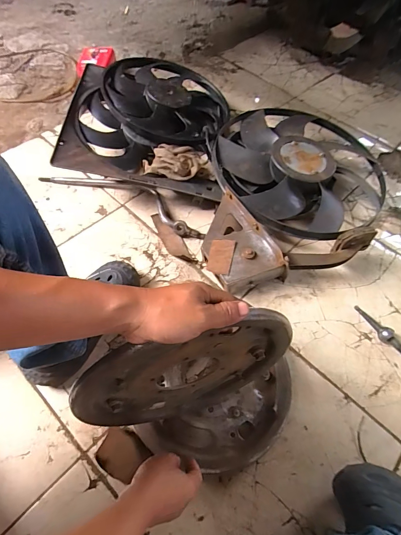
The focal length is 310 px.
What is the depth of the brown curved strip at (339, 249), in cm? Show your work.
Edges: (288, 266), (377, 232)
Physical size: about 21.0 cm
Size in pixels = sqrt((377 - 288)^2 + (266 - 232)^2) = 95 px
Depth = focal length * physical size / size in pixels = 310 * 21.0 / 95 = 68.5 cm
